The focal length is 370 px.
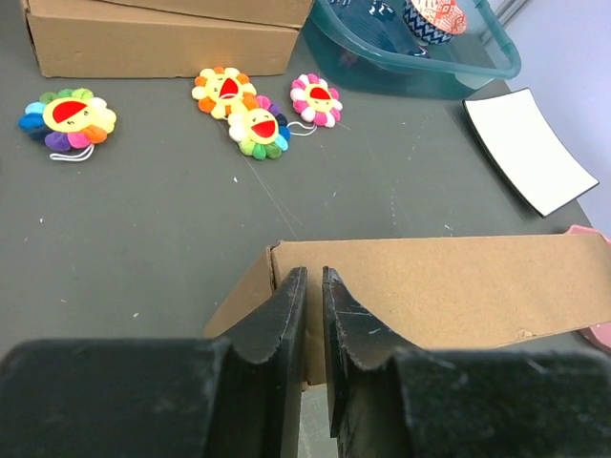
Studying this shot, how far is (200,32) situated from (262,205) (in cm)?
18.4

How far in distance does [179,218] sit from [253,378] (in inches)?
12.48

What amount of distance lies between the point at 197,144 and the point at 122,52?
0.356 ft

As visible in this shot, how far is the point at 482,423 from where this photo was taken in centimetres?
2.9

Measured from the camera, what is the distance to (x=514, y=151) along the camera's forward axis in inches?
23.25

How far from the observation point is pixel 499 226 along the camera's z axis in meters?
0.52

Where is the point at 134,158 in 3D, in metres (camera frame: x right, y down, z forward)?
(-0.165, -0.066, 0.346)

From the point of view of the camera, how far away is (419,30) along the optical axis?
58.5cm

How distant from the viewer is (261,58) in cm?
43.2

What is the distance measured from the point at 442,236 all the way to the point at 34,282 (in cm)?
41.9

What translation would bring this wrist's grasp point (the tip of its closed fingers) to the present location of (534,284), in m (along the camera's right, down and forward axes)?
(0.128, 0.013, 0.063)

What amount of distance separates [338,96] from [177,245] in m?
0.30

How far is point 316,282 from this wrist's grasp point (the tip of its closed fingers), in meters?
0.009

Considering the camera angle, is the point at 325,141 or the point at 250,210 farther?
the point at 325,141

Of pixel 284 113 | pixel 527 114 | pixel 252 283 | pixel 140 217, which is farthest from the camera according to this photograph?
pixel 527 114

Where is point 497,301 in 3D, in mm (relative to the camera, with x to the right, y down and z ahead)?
(98, 38, 193)

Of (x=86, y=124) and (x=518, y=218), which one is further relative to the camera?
(x=518, y=218)

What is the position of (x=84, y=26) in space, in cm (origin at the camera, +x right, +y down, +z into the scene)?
(-19.7, -17.7, 32.1)

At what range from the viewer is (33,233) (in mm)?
287

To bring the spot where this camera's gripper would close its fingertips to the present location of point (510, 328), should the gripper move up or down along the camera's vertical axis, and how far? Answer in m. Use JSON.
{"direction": "down", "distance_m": 0.031}

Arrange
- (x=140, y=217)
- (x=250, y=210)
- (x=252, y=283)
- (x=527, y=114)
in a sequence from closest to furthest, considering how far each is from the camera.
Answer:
(x=252, y=283) → (x=140, y=217) → (x=250, y=210) → (x=527, y=114)

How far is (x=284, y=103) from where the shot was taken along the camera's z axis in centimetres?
45.1

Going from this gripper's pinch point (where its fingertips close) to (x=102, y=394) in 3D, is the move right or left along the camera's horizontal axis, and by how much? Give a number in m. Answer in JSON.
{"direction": "left", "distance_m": 0.019}

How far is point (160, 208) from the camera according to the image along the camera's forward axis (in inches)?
13.27

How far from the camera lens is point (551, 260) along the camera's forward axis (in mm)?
231
